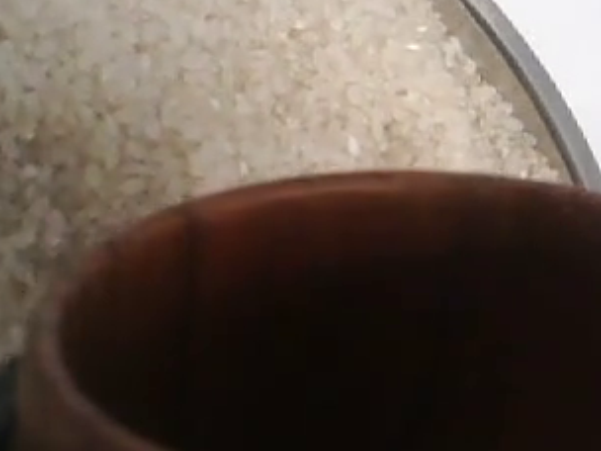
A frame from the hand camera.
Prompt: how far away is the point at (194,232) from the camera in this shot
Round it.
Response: About 12cm

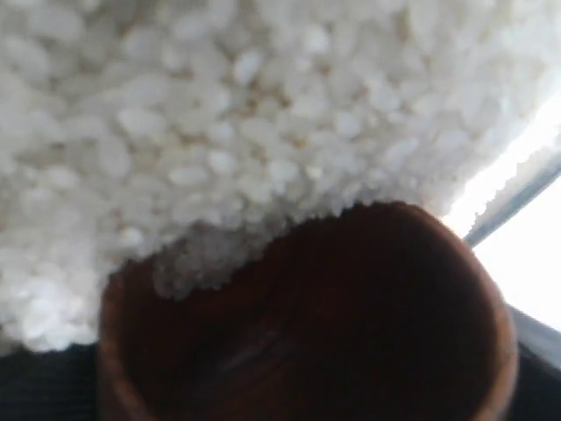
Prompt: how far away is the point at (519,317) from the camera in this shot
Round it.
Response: About 9cm

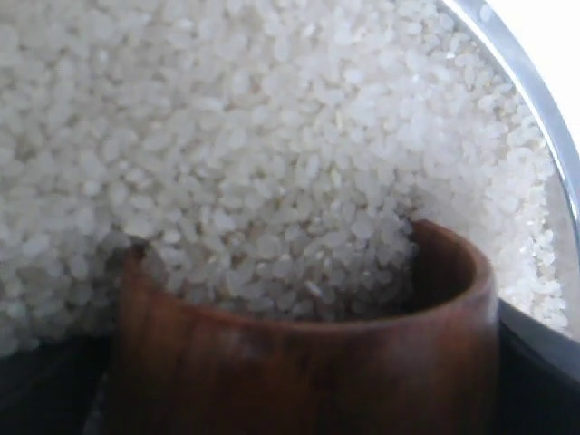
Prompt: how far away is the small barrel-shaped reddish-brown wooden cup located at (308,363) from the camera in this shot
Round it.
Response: About 6cm

